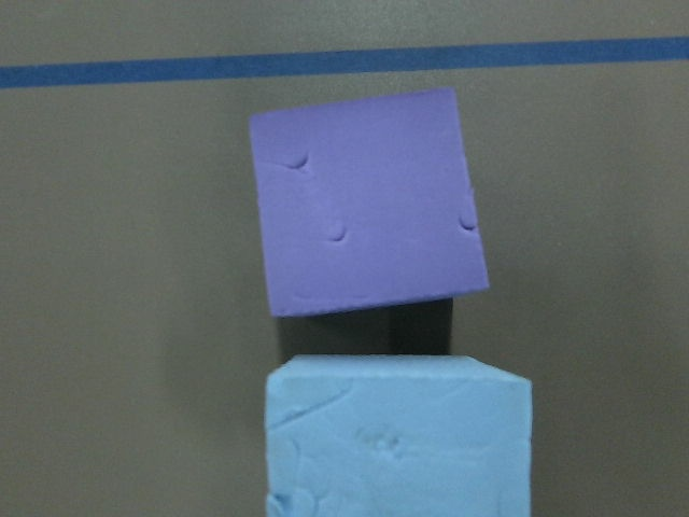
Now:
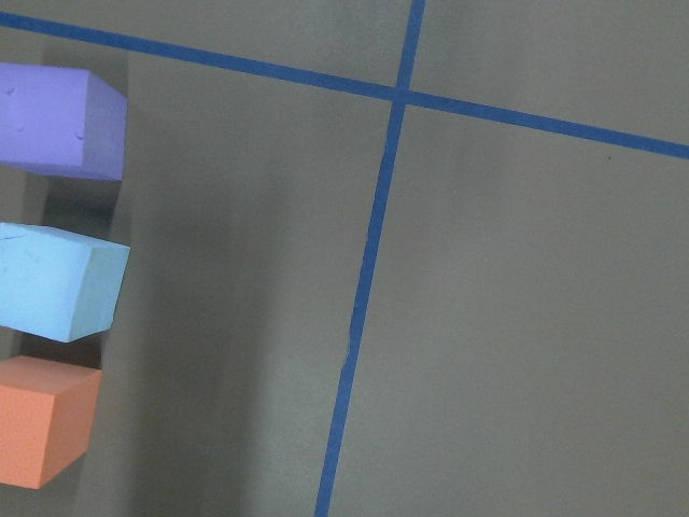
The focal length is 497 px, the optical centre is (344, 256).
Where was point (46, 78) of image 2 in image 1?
[370, 119]
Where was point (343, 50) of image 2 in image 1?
out of view
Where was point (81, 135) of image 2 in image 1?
[471, 221]
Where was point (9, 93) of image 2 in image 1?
[298, 166]
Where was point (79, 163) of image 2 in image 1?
[483, 282]
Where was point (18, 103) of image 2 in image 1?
[323, 184]
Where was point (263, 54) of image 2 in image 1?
[646, 25]
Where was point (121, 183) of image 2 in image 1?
[452, 303]
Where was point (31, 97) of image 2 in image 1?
[348, 165]
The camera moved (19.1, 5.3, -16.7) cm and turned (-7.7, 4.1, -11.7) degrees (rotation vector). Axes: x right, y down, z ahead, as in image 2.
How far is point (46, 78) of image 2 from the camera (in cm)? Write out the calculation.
In image 1: (370, 119)
Lens distortion: small
With the camera's turn undone = (370, 119) rotated by (7.7, -4.1, 11.7) degrees = (370, 50)
Shift in x = 370 - 46 = 324 px
Pixels from centre = 370 - 344 = 26 px
Depth = (focal length · move right - pixels from centre · move ahead) / shift = (497 · 19.1 - 26 · (-16.7)) / 324 = (9492.7 - (-434.2)) / 324 = 9926.9 / 324 = 30.6 cm
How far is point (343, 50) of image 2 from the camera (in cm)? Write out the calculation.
In image 1: out of view, so can't triangulate
Depth ≈ 37.0 cm
